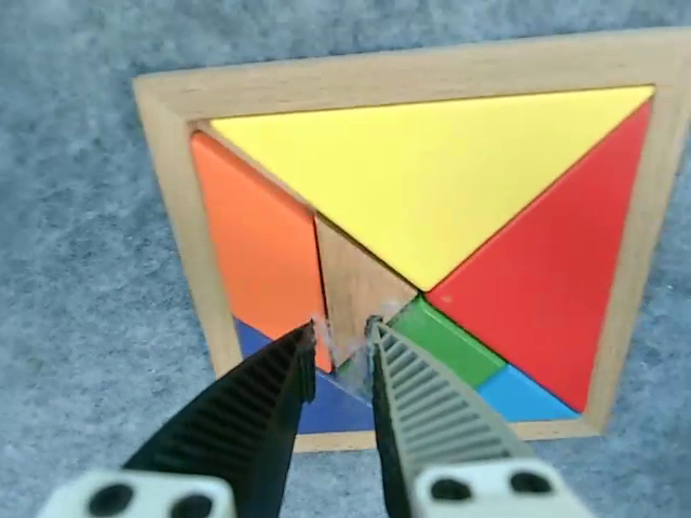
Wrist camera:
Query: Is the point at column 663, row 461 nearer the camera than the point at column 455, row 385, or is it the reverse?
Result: the point at column 455, row 385
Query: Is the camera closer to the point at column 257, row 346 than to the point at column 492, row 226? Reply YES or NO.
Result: NO
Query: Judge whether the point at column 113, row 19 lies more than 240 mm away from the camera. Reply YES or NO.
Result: NO
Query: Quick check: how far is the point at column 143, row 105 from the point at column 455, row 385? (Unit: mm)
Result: 90 mm
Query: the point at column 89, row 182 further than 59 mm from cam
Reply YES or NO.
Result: YES
